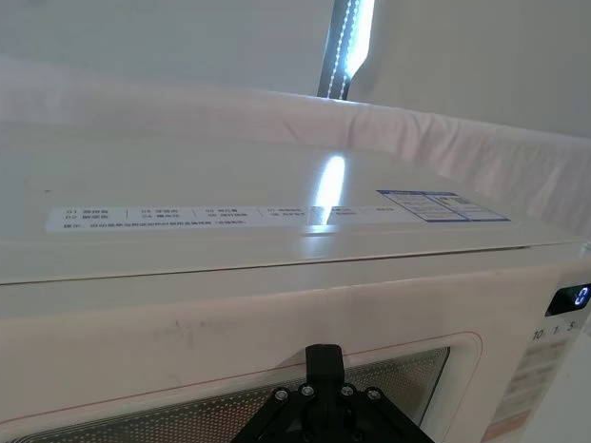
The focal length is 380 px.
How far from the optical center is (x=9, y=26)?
1.613ft

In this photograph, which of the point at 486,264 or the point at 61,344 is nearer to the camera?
the point at 61,344

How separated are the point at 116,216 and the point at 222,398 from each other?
103 millimetres

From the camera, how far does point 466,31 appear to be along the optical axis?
2.508 ft

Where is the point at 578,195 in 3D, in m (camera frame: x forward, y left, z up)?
(0.814, -0.622, 0.058)

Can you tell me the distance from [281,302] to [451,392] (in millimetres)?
154

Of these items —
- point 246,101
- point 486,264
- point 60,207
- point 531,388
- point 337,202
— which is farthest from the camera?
point 246,101

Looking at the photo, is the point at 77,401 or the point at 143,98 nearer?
the point at 77,401

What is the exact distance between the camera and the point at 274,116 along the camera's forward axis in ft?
1.52

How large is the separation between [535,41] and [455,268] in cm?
89.3

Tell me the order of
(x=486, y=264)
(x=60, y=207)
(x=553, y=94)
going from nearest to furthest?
(x=60, y=207)
(x=486, y=264)
(x=553, y=94)

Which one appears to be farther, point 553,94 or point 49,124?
point 553,94

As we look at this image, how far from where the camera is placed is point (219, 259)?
0.17 m

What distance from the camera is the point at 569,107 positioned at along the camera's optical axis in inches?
37.98

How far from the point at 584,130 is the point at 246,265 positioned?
1219 mm

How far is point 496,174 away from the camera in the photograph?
67.5 centimetres

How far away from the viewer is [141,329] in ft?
0.49

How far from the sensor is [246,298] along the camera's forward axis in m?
0.16

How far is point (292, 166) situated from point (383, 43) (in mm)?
491

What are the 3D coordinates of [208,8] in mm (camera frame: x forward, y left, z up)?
(585, 135, 333)

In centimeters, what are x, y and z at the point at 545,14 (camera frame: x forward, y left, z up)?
(81.6, -55.2, 45.8)

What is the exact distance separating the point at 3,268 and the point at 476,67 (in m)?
0.91

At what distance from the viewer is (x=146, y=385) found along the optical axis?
15.7 cm
